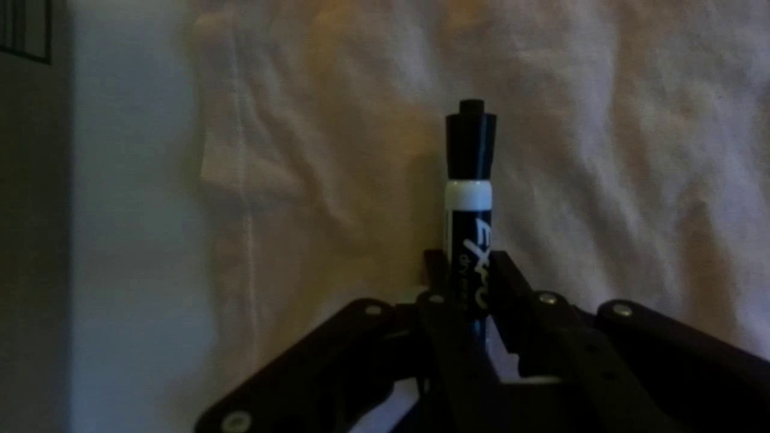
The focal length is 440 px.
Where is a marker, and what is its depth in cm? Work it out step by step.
Position in the image: (469, 124)
Edge pixels: (445, 219), (491, 221)
Span in pixels = √((491 − 445)² + (221 − 219)²) = 46 px
Actual span ≈ 1.6 cm
Depth = focal length × actual span / span in pixels = 440 × 1.6 / 46 = 15.3 cm
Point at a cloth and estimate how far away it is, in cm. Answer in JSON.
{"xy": [621, 85], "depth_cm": 15.5}
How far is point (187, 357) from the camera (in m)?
0.23
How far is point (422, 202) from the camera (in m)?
0.18
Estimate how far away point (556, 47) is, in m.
0.16
